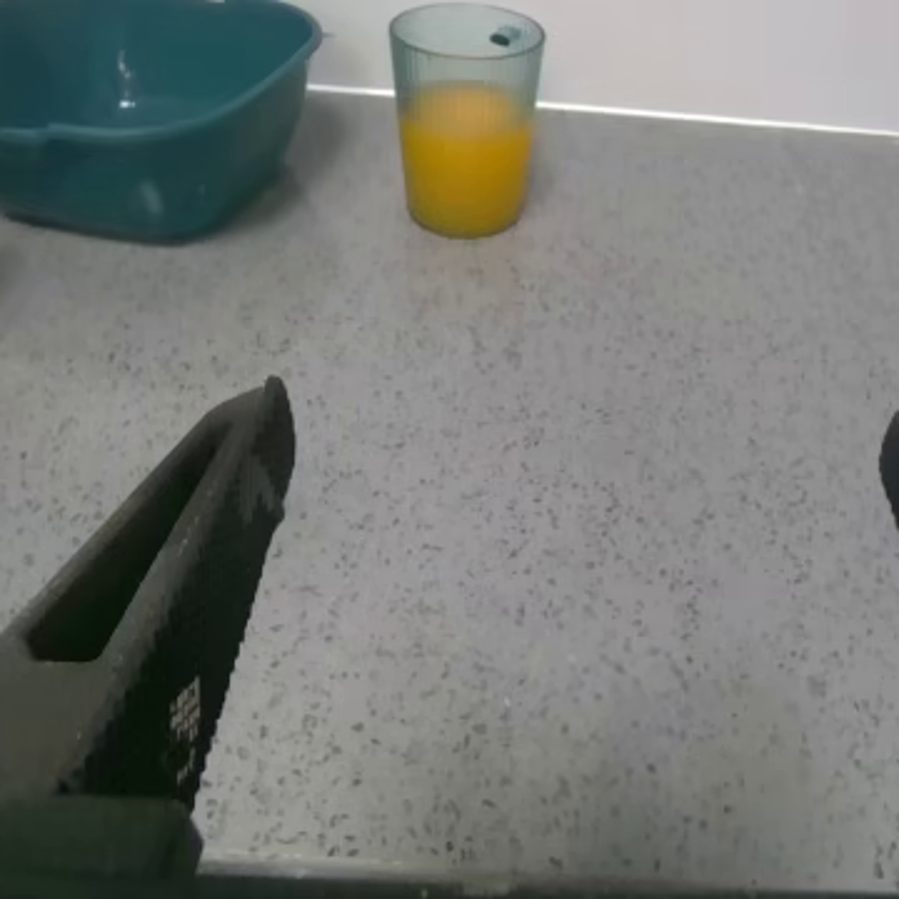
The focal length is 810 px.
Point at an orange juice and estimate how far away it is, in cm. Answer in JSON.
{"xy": [465, 123], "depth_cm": 43.4}
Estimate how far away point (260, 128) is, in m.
0.448
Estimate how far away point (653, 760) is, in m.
0.269
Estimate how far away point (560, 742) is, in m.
0.271
